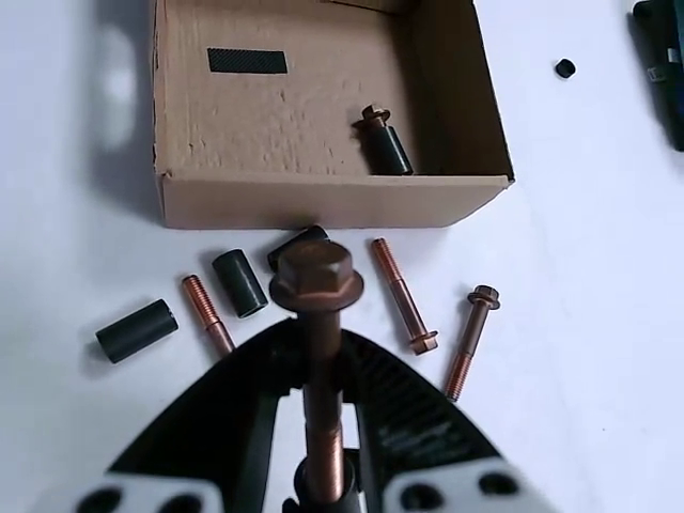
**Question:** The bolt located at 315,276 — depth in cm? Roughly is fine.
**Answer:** 11 cm.

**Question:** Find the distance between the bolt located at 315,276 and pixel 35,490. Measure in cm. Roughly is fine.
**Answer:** 19 cm.

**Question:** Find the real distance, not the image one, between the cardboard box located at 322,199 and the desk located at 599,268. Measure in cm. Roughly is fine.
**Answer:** 23 cm.

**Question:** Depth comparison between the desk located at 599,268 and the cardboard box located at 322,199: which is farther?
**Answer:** The desk.

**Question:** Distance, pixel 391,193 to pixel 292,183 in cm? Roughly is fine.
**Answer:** 6 cm.

